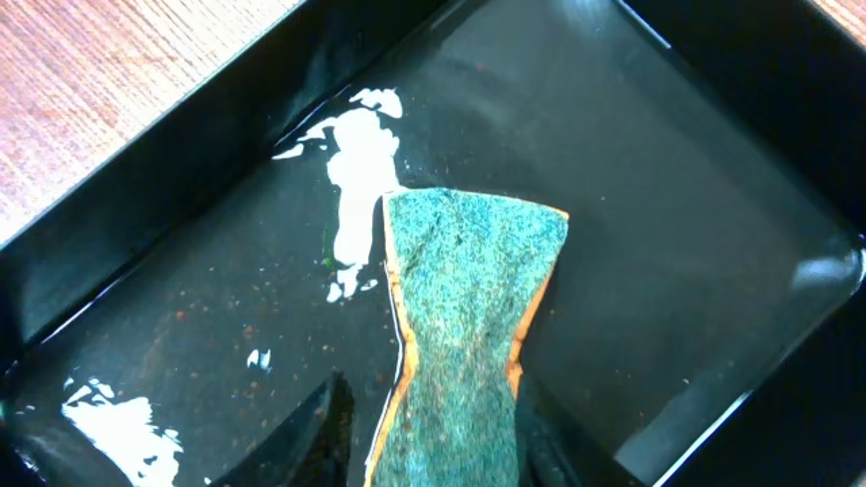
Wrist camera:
Question: Compute the distance between the fingertips and the black tray at (x=678, y=129).
(A) 6.2 cm (B) 4.3 cm (C) 9.1 cm (D) 13.3 cm
Answer: D

Question: Side offset from my fingertips to the sponge at (x=474, y=244)?
Answer: Right: 1.2 cm

Question: How far do you have to raise or lower the gripper, in its own frame, to point straight at the sponge at (x=474, y=244)?
Answer: Up: 2.0 cm

Question: How far past the fingertips, in the pointing direction, is the sponge at (x=474, y=244)?
(A) 3.7 cm (B) 5.5 cm
Answer: A

